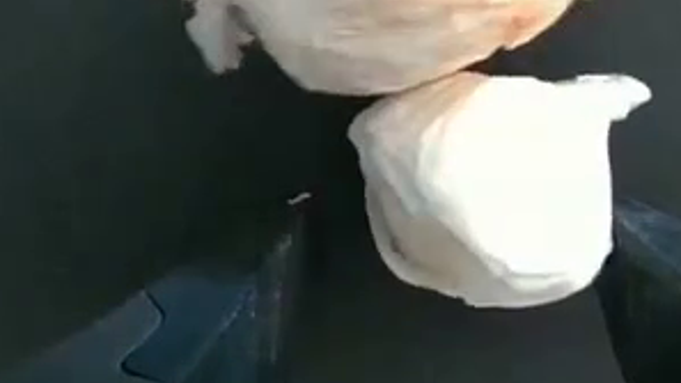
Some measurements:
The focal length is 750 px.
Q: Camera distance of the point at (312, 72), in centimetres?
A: 8 cm
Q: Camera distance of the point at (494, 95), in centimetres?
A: 9 cm
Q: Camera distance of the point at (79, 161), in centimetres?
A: 12 cm
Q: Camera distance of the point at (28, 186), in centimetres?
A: 12 cm
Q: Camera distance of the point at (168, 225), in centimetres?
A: 12 cm
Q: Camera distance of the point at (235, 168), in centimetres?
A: 12 cm
